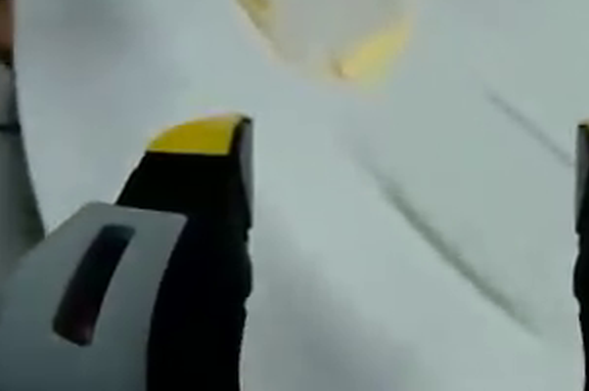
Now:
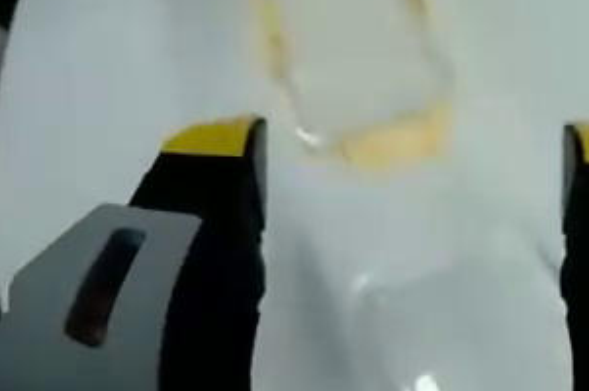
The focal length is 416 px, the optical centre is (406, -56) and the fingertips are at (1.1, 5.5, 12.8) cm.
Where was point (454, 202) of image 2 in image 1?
[436, 92]
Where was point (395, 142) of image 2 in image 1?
[371, 55]
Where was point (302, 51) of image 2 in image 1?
[275, 9]
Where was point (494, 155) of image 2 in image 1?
[452, 52]
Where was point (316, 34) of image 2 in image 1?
out of view
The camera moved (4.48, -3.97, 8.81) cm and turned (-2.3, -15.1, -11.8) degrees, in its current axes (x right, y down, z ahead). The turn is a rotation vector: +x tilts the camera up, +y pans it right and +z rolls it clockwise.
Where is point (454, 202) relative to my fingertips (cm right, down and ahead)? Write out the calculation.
Same point in image 1: (436, 92)
Lens distortion: too large to triangulate
Estimated depth ≈ 19.2 cm
Right of the camera ≈ 2.6 cm
Down from the camera ≈ 13.9 cm
From the fingertips = (right, down, depth) - fingertips = (2.6, 13.9, 19.2) - (1.1, 5.5, 12.8) = (1.5, 8.4, 6.4) cm
Is that point where the fingertips would close? no
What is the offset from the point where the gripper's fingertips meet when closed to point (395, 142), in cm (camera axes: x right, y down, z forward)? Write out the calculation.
Same point in image 1: (371, 55)
Lens distortion: too large to triangulate
Estimated depth ≈ 21.7 cm
Right of the camera ≈ -0.6 cm
Down from the camera ≈ 11.3 cm
From the fingertips = (right, down, depth) - fingertips = (-0.6, 11.3, 21.7) - (1.1, 5.5, 12.8) = (-1.7, 5.8, 8.9) cm
Is that point where the fingertips would close? no
